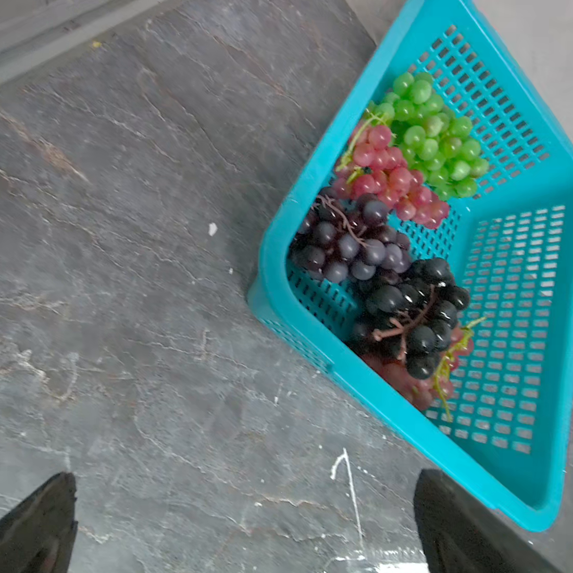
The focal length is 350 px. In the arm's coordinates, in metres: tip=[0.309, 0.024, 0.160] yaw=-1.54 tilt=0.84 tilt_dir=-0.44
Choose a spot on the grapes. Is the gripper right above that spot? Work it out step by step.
Grapes: pixel (393, 233)
Spot straight below the gripper: (140, 440)
Offset right in the image ≈ 0.165 m
Offset up in the image ≈ 0.139 m
Image right, in the arm's axes = (cos(yaw), sin(yaw)) = (cos(-1.54), sin(-1.54)) = (0.031, -1.000)
Image up, in the arm's axes = (-sin(yaw), cos(yaw)) = (1.000, 0.031)
Move = offset right × image right + offset up × image up = 0.165 × (0.031, -1.000) + 0.139 × (1.000, 0.031) = (0.144, -0.161) m
Target = tip + move = (0.309, 0.024) + (0.144, -0.161) = (0.453, -0.137) m
Distance to move = √(0.144² + (-0.161)²) = 0.216 m
Lined up (within 0.02 m)? 0.216 ≥ 0.02, so no
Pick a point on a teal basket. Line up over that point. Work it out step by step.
Teal basket: pixel (570, 334)
Spot straight below the gripper: (140, 440)
Offset right in the image ≈ 0.311 m
Offset up in the image ≈ 0.069 m
Image right, in the arm's axes = (cos(yaw), sin(yaw)) = (cos(-1.54), sin(-1.54)) = (0.031, -1.000)
Image up, in the arm's axes = (-sin(yaw), cos(yaw)) = (1.000, 0.031)
Move = offset right × image right + offset up × image up = 0.311 × (0.031, -1.000) + 0.069 × (1.000, 0.031) = (0.079, -0.309) m
Target = tip + move = (0.309, 0.024) + (0.079, -0.309) = (0.388, -0.285) m
Distance to move = √(0.079² + (-0.309)²) = 0.319 m
Already lined up (within 0.02 m)? 0.319 ≥ 0.02, so no
